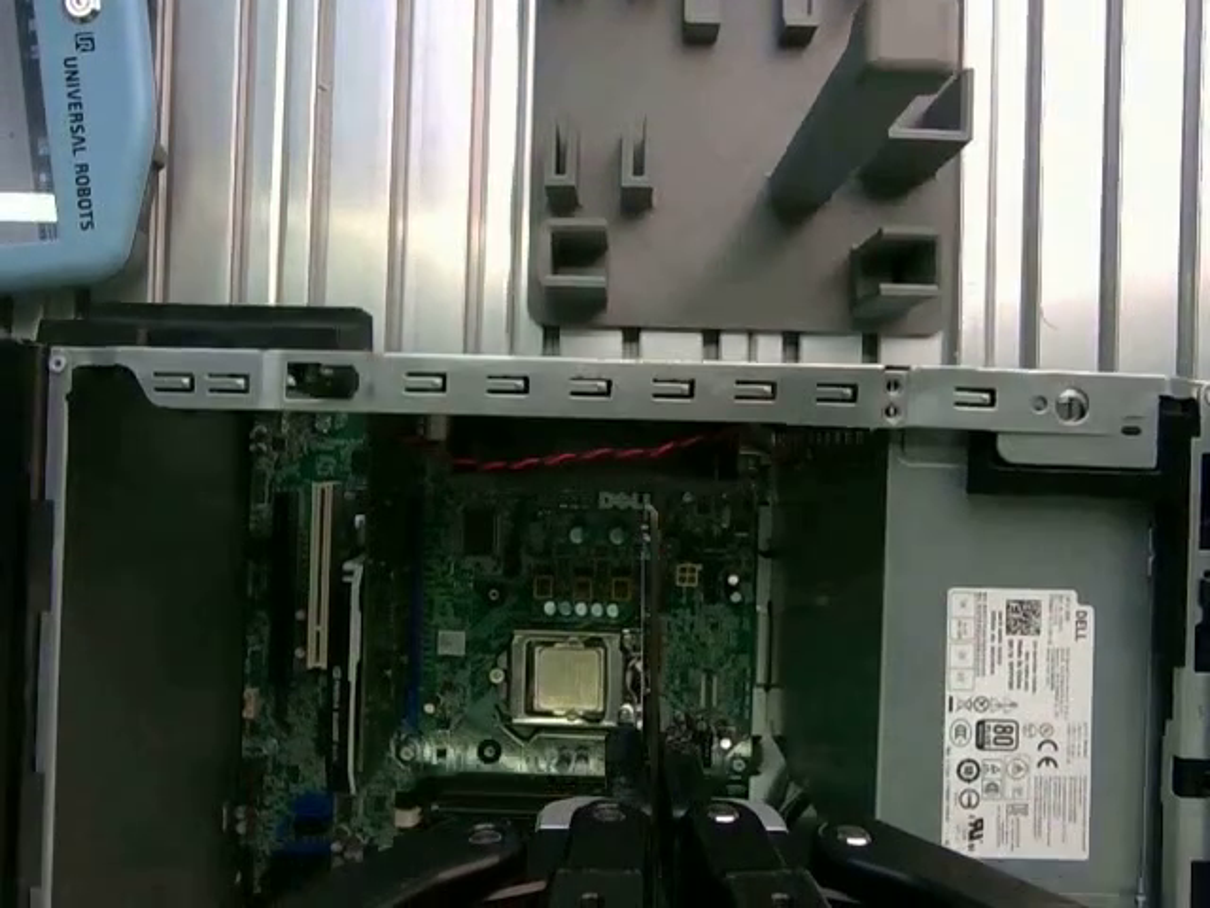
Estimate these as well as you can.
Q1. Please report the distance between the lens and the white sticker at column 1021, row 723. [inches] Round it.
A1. 8 inches

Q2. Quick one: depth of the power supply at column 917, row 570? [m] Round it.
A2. 0.21 meters

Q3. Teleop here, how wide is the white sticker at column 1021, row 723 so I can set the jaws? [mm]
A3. 42 millimeters

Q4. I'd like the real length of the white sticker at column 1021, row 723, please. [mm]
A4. 77 millimeters

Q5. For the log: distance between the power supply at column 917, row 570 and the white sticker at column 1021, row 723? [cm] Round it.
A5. 5 centimeters

